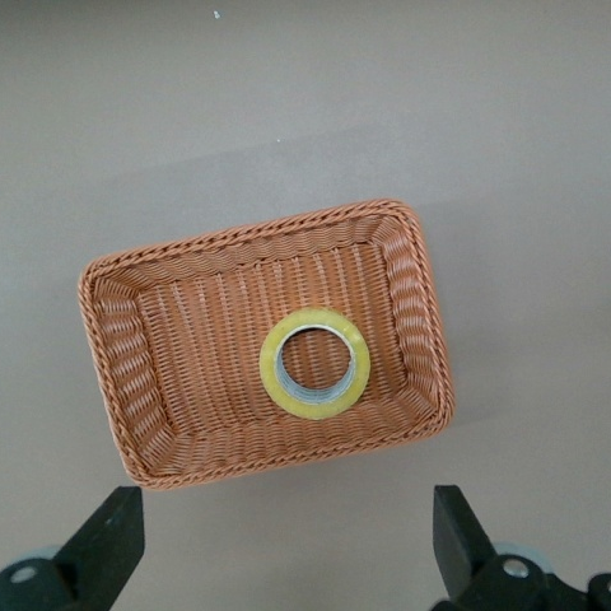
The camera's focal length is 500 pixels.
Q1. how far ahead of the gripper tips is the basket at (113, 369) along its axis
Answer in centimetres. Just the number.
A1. 32.7

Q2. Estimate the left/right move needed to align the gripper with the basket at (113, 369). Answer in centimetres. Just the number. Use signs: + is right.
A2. -19.8

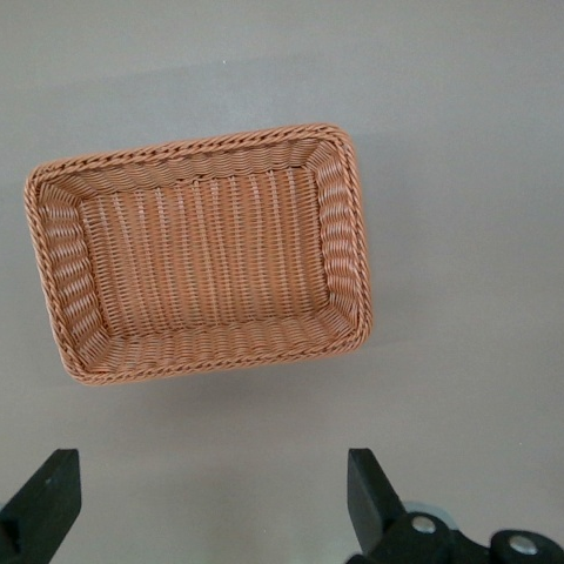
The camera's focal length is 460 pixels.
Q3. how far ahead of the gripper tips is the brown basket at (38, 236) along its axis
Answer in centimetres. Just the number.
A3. 31.3

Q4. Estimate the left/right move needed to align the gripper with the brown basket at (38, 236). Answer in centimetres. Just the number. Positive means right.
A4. -20.3

